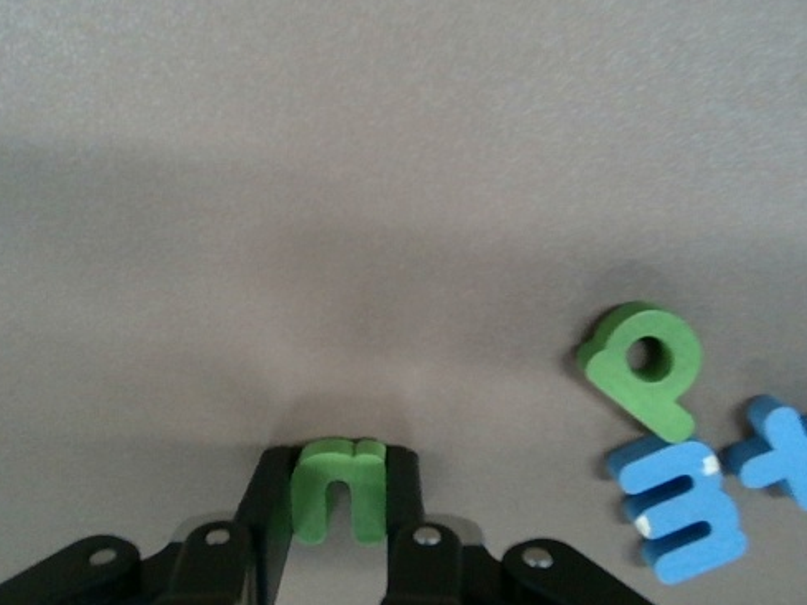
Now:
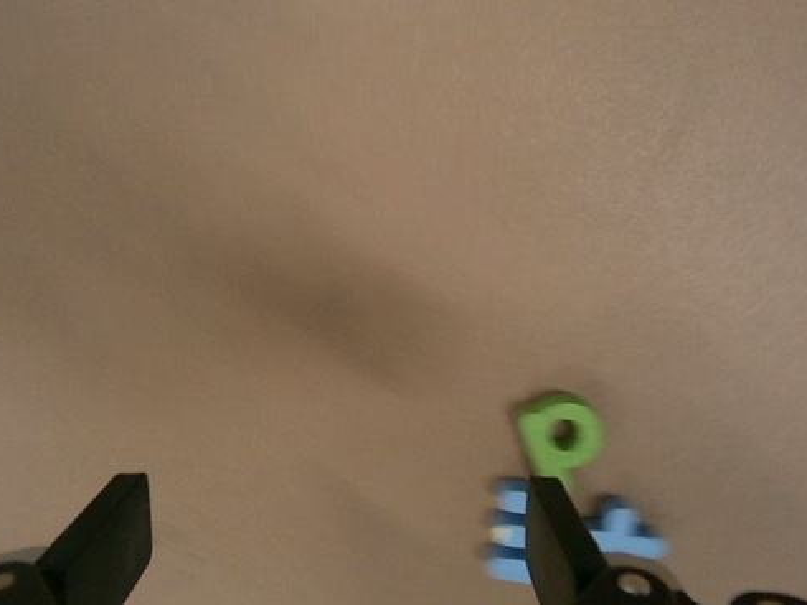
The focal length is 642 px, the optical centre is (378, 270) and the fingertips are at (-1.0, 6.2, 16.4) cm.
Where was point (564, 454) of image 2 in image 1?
[665, 383]
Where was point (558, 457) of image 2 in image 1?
[660, 391]
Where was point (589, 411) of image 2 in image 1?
[661, 312]
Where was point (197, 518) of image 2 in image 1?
out of view
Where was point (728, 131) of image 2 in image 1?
out of view
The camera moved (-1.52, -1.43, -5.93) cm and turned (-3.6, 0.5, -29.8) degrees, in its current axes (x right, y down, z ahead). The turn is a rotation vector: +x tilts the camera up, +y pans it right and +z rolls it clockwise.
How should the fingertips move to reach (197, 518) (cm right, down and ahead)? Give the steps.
Match in image 1: out of view, so can't triangulate
Depth: about 23.8 cm
Right of the camera = (x - centre x) * depth / focal length = (197 - 378) * 23.8 / 642 = -6.7 cm
Down from the camera = (y - centre y) * depth / focal length = (518 - 270) * 23.8 / 642 = 9.2 cm
Offset = (right, down, depth) - fingertips = (-6.7, 9.2, 23.8) - (-1.0, 6.2, 16.4) = (-5.7, 3.0, 7.4) cm
Between the fingers? no
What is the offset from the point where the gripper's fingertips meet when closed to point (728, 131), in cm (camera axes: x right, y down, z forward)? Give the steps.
Match in image 1: out of view, so can't triangulate
Depth: about 19.4 cm
Right of the camera: about 10.7 cm
Down from the camera: about -4.3 cm
Offset = (right, down, depth) - fingertips = (10.7, -4.3, 19.4) - (-1.0, 6.2, 16.4) = (11.7, -10.5, 3.0) cm
Between the fingers? no
